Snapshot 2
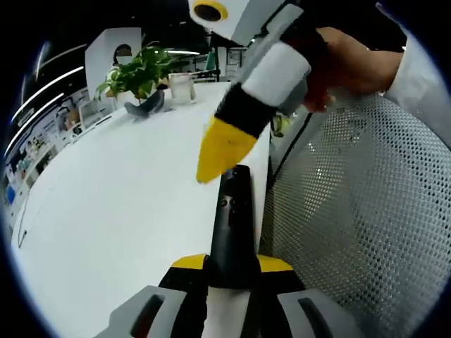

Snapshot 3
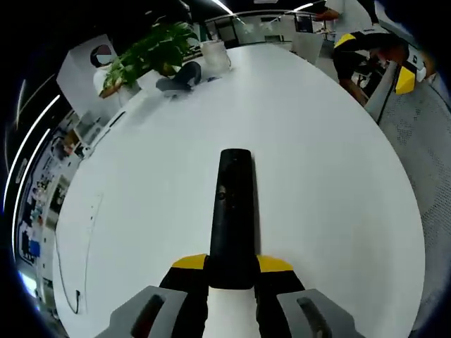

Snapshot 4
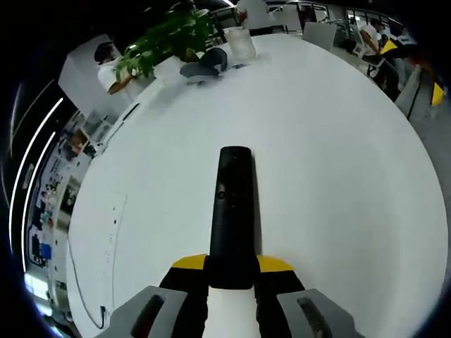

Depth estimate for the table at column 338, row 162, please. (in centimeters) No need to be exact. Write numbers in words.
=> Fourteen centimetres
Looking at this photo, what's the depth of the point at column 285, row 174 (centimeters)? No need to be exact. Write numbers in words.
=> Sixteen centimetres
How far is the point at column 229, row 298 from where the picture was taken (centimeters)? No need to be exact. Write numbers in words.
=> Eleven centimetres
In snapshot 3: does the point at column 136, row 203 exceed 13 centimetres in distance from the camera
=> Yep
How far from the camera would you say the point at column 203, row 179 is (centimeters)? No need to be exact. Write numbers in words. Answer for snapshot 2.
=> Nine centimetres
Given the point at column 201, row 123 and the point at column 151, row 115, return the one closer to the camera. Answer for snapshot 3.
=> The point at column 201, row 123
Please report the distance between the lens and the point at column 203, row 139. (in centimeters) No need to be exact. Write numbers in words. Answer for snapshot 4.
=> Twenty-three centimetres
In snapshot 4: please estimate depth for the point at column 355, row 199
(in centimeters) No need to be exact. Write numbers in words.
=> Eleven centimetres
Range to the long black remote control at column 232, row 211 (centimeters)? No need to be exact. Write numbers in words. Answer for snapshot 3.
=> Thirteen centimetres
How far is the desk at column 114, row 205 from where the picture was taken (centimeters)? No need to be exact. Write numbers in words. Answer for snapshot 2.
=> Seventeen centimetres
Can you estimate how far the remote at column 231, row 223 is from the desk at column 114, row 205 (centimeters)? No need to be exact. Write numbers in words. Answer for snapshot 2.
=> Eighteen centimetres
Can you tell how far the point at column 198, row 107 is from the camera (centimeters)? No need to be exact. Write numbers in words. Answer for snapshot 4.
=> Twenty-nine centimetres
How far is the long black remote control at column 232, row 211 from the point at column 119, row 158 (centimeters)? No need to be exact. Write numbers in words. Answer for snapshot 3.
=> Thirty-five centimetres
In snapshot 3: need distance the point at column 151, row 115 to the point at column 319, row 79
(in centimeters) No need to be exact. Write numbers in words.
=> Fifty centimetres
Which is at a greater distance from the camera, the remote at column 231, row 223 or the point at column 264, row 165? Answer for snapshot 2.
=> The point at column 264, row 165
